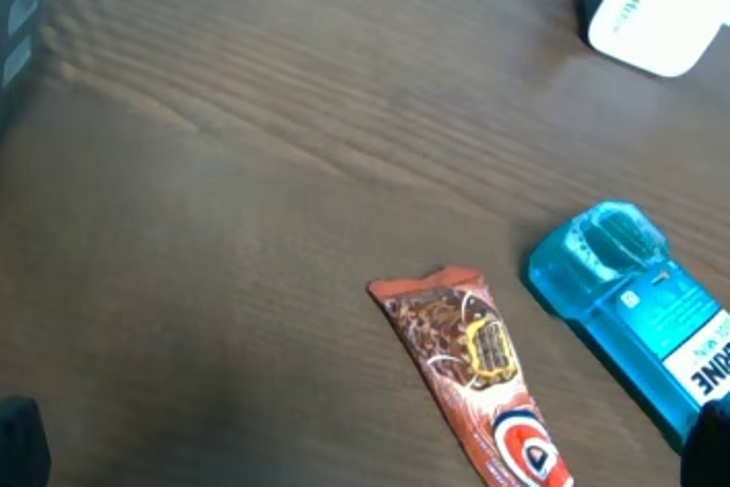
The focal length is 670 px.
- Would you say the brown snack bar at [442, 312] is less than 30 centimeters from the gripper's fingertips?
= yes
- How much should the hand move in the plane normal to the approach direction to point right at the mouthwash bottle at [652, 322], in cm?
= right: 12.5 / down: 9.9
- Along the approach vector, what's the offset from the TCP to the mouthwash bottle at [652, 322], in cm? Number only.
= 16.2
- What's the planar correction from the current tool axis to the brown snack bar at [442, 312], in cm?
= right: 3.3 / down: 8.4
